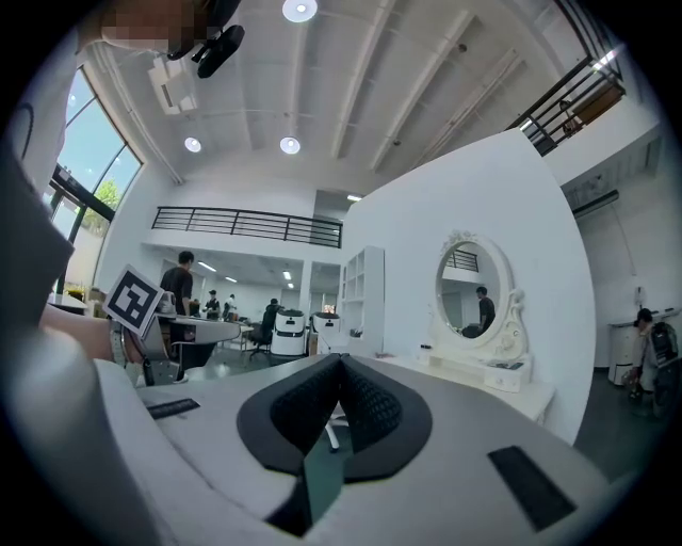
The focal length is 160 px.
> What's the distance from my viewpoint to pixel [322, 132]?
Around 4.04 m
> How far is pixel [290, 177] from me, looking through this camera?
Around 4.63 m
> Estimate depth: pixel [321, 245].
Around 4.28 m
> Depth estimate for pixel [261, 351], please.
Around 3.09 m
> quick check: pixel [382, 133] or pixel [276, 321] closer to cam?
Pixel [276, 321]
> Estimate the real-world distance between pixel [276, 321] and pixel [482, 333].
Around 3.01 m
